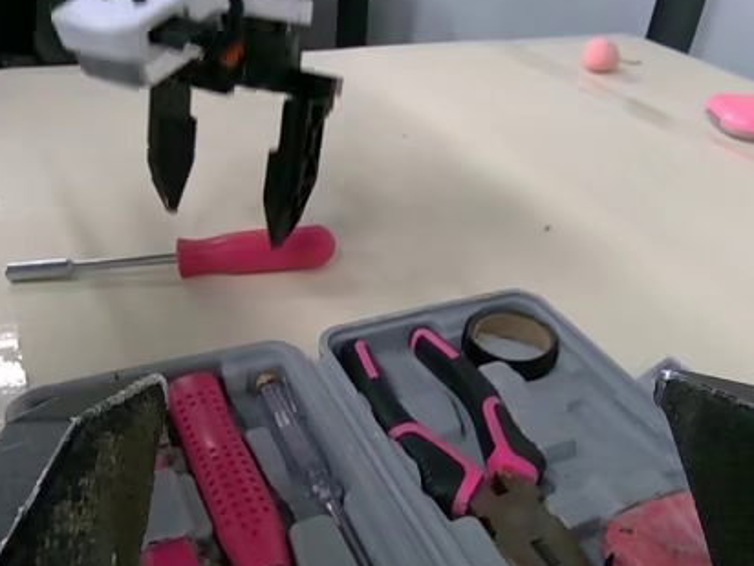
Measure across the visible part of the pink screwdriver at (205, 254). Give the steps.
Real size ≈ 17.7 cm
Edges: (6, 270), (336, 245)
Size in pixels = sqrt((336 - 6)^2 + (270 - 245)^2) = 331 px
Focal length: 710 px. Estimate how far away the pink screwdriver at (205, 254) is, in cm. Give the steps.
Depth = focal length * real size / size in pixels = 710 * 17.7 / 331 = 38.0 cm
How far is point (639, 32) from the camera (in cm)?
93.6
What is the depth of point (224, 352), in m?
0.309
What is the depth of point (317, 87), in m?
0.334
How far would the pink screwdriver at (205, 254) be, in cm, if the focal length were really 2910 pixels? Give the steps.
Depth = focal length * real size / size in pixels = 2910 * 17.7 / 331 = 155.6 cm
